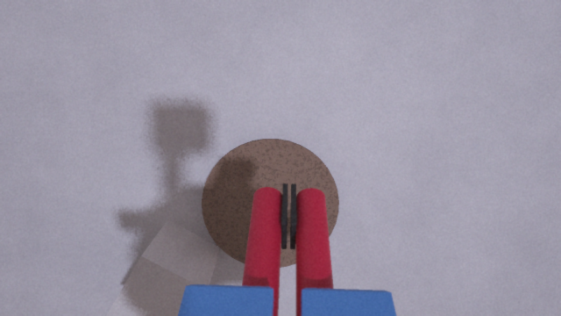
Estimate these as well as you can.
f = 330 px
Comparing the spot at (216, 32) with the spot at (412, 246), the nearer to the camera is the spot at (216, 32).
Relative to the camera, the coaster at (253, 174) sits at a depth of 22.5 centimetres.
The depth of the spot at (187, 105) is 21.7 centimetres.
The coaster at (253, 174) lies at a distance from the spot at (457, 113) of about 14.3 centimetres.
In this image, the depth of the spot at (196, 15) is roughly 20.4 centimetres.
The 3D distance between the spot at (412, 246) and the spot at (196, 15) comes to 21.8 centimetres.
